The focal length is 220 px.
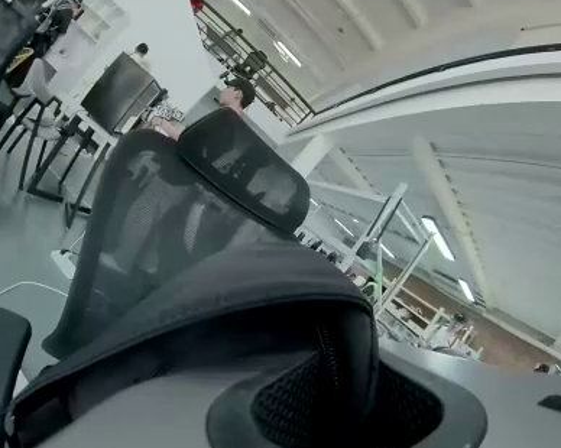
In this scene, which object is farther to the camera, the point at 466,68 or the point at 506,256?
the point at 506,256

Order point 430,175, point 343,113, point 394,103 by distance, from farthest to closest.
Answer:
point 343,113 → point 430,175 → point 394,103

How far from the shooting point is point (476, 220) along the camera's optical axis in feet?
7.283

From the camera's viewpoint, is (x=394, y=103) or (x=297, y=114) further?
(x=297, y=114)

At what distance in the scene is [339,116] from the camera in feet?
9.366

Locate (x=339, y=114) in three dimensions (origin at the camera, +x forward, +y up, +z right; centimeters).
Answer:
(283.0, 154.7, 76.1)

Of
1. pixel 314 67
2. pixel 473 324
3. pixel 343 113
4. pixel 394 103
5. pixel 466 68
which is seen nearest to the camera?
pixel 466 68

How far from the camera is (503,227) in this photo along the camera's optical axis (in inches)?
72.02

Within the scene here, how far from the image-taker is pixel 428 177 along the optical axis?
82.49 inches

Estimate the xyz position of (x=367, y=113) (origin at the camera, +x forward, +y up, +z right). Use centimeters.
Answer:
(216.6, 125.5, 91.8)

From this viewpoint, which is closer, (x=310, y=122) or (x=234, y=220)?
(x=234, y=220)

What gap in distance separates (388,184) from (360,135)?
1.336 metres

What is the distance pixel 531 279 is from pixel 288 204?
160.81 inches

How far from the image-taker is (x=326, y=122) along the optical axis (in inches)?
127.80

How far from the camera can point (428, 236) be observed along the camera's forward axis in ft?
4.932

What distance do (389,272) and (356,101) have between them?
427.8 centimetres

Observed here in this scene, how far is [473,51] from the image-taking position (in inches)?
62.77

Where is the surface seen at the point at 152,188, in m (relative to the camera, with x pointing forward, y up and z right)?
(0.438, 0.072, -0.262)

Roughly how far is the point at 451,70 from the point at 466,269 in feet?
12.353

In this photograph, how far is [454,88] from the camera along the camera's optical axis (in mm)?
1170

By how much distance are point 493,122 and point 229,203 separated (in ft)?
5.364

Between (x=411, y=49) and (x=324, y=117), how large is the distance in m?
2.211

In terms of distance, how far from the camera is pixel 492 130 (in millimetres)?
979
